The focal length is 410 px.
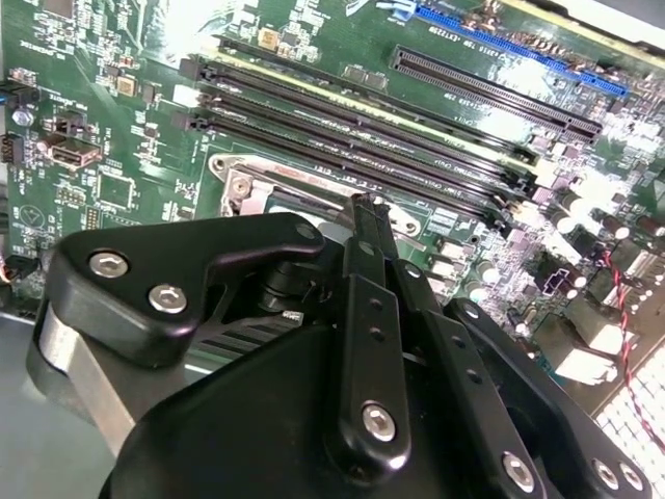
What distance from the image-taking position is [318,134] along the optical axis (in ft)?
0.576

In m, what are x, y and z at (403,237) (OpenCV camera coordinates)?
(0.035, -0.005, 0.200)

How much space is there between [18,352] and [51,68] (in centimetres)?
14.2

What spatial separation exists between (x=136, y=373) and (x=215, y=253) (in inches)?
1.14

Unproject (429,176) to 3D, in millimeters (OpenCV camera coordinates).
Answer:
(44, -32, 183)

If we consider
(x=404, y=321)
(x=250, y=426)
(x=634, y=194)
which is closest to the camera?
(x=250, y=426)

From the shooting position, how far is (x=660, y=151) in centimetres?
17.8

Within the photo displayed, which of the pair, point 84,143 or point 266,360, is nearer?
point 266,360

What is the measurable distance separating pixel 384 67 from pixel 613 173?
11.4 centimetres

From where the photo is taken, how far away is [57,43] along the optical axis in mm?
166

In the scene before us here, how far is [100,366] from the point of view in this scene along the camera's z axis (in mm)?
68

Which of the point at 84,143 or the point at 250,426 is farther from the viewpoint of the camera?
the point at 84,143

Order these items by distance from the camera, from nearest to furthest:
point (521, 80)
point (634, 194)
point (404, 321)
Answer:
1. point (404, 321)
2. point (521, 80)
3. point (634, 194)

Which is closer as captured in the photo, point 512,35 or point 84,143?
point 512,35

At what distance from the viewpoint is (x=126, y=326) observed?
6.7 centimetres

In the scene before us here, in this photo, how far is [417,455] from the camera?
69 mm

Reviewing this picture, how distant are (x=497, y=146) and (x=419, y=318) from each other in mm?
110

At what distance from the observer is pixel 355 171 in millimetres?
183

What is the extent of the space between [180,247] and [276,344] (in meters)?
0.028

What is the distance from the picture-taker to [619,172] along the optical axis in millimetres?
183

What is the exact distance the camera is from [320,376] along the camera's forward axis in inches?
3.01

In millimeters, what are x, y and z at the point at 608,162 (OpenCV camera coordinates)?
(123, -38, 181)
